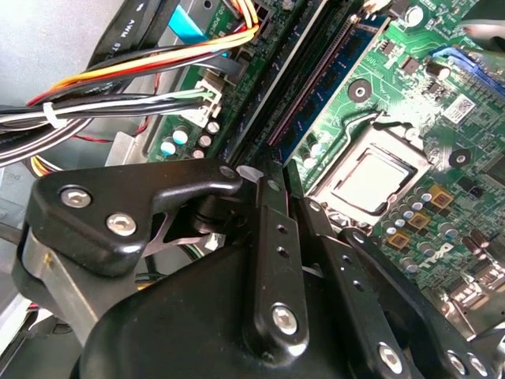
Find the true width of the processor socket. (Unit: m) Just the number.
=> 0.056
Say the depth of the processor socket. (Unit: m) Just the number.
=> 0.175
